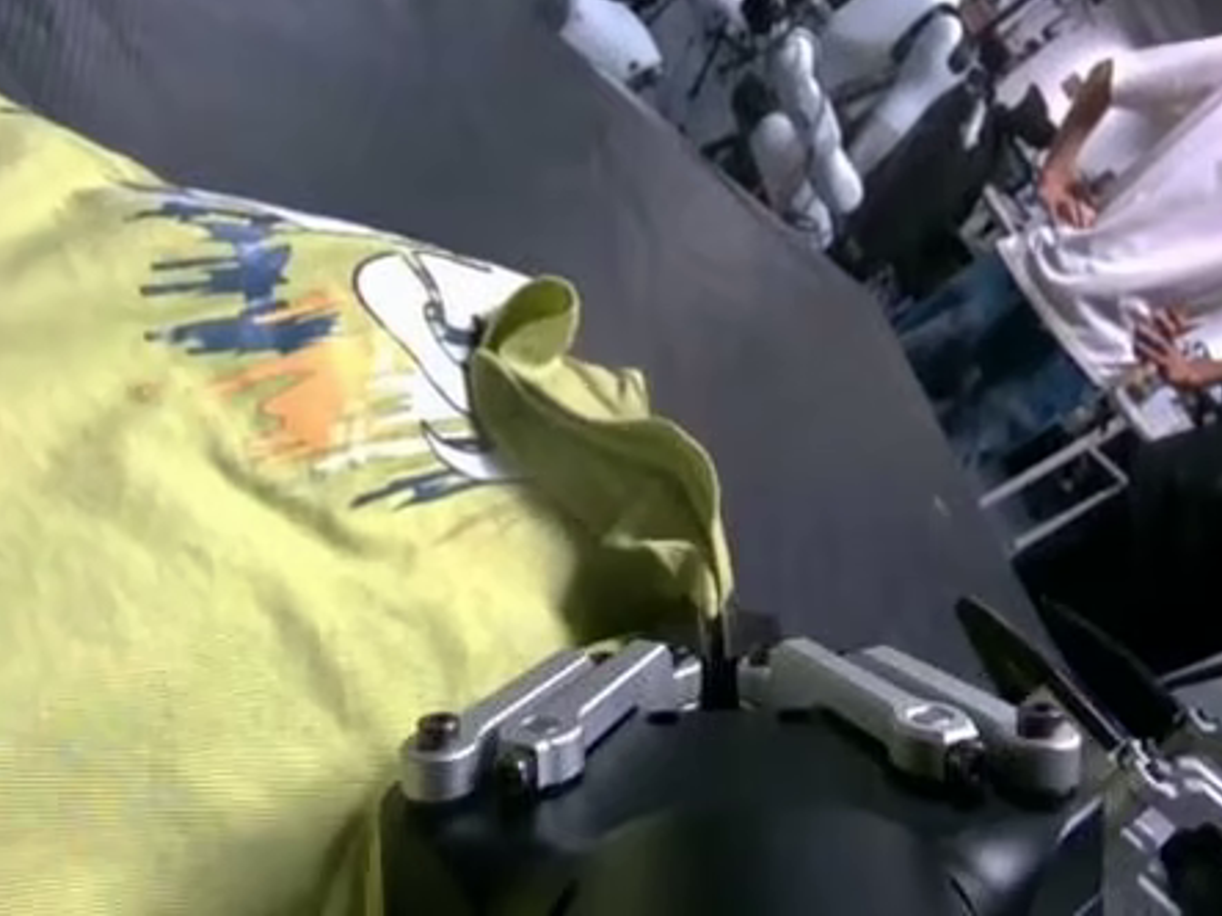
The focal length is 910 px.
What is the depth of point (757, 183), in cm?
211.3
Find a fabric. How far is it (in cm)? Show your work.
Position in the image: (1008, 384)
Opposite edges: (933, 298), (1037, 437)
Span in pixels = sqrt((1037 - 933)**2 + (437 - 298)**2) = 174 px
Physical span ~ 34.3 cm
Distance from the camera = focal length * physical span / span in pixels = 910 * 34.3 / 174 = 179.4 cm
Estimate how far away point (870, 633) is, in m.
0.426
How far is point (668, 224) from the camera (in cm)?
50.6
